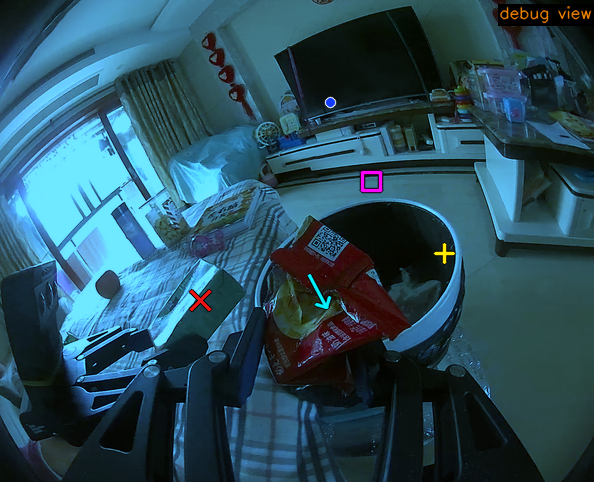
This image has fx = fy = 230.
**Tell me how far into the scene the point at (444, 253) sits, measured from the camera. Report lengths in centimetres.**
About 19.5 centimetres

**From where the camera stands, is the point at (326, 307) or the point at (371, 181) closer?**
The point at (326, 307)

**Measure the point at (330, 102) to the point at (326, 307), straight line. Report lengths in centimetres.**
About 191.0 centimetres

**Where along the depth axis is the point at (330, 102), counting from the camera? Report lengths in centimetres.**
About 152.8 centimetres

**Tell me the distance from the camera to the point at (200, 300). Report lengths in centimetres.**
About 15.1 centimetres

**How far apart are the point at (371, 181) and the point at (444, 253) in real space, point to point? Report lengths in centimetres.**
About 149.5 centimetres

